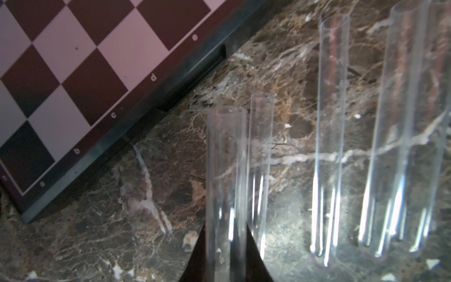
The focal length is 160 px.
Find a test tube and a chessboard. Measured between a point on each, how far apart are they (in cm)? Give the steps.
Test tube: at (334, 26), depth ≈ 10.8 cm
Chessboard: at (88, 55), depth ≈ 9.5 cm
Offset across the image ≈ 15.9 cm
Depth offset = 10.8 - 9.5 = 1.3 cm
Straight-line distance = sqrt(offset across the image^2 + depth offset^2) = sqrt(15.9^2 + 1.3^2) = 16.0 cm
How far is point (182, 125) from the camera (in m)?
0.119
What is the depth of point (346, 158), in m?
0.108
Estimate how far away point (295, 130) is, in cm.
11.1
